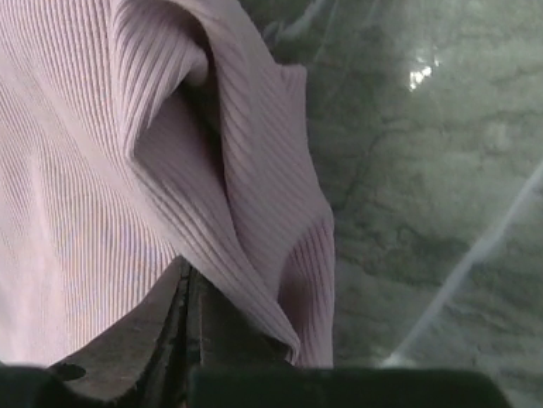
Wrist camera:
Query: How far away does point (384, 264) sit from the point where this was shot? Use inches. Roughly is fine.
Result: 5 inches
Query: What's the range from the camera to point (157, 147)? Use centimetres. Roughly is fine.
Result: 10 centimetres
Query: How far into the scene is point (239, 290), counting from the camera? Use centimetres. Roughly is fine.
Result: 11 centimetres
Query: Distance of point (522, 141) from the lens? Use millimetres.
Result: 95 millimetres
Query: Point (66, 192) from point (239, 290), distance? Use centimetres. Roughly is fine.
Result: 7 centimetres
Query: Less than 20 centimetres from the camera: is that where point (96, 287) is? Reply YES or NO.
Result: YES
